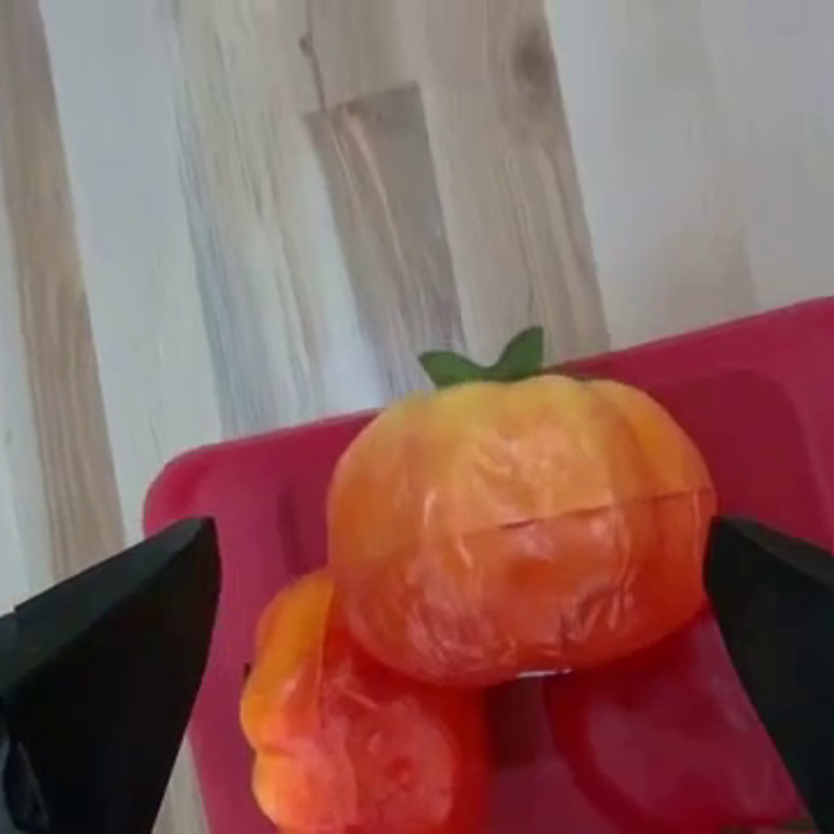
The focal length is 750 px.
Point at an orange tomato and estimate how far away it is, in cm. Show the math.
Pixel: (369, 740)
Edge pixels: (242, 703), (480, 703)
Size in pixels = 480 - 242 = 238 px
Real size: about 5.7 cm
Distance from the camera = focal length * real size / size in pixels = 750 * 5.7 / 238 = 18.0 cm
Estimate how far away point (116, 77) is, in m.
0.270
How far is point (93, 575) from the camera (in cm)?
8.6
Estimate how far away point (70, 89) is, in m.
0.274
